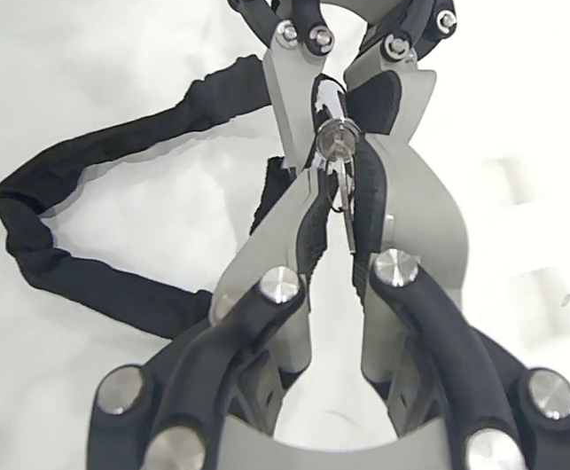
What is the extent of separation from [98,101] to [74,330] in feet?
0.47

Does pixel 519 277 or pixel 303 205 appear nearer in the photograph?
pixel 303 205

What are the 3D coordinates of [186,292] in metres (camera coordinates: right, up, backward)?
(-0.058, -0.033, -0.266)

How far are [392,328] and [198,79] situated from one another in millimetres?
246

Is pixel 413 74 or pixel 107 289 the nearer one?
pixel 413 74

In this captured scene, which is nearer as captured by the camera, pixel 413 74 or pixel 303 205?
pixel 303 205

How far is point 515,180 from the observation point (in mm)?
291

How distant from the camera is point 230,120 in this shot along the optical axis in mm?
301

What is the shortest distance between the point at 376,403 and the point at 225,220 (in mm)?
153

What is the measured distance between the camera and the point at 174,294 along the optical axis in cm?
25.9

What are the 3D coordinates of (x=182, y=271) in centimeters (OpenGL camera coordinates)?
(-6.5, -2.3, -28.1)

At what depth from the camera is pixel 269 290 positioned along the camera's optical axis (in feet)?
0.30

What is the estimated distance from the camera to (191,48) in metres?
0.31

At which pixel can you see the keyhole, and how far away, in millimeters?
(335, 145), 134 millimeters

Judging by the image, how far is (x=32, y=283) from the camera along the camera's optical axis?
0.816ft

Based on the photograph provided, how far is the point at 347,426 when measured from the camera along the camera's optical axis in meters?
0.28

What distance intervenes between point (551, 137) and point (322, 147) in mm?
256

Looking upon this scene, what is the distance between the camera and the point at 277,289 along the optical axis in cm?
9.0
